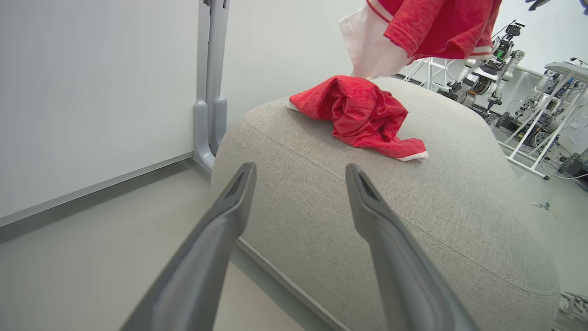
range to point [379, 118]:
35 centimeters
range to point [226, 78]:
64 centimeters
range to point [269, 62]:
74 centimeters
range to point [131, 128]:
49 centimeters
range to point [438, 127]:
50 centimeters
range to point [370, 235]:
8 centimeters
